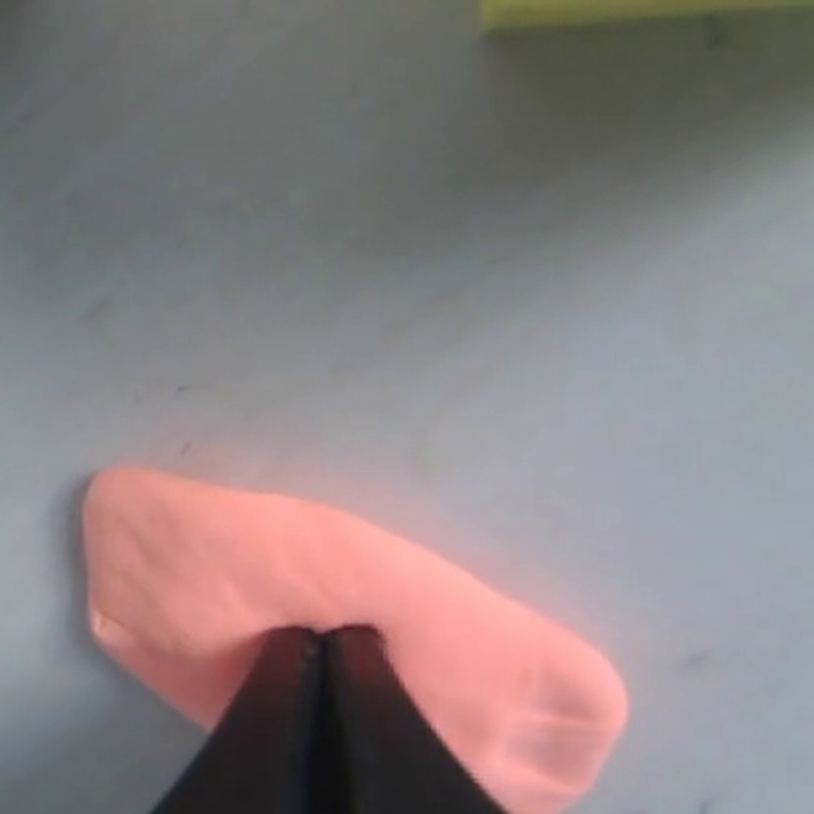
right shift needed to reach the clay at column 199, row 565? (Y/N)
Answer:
N
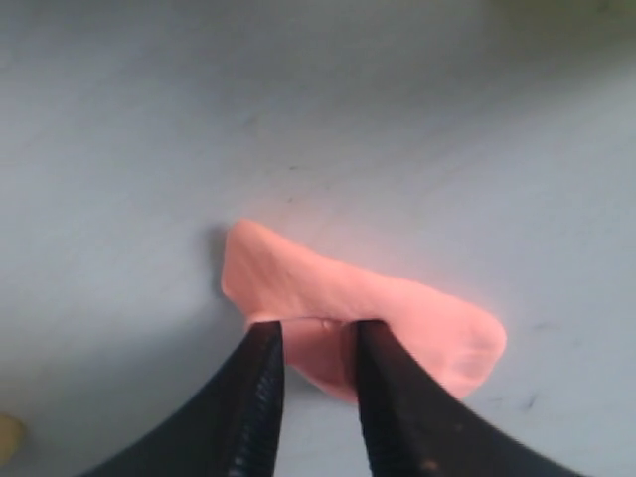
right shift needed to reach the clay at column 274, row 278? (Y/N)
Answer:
N
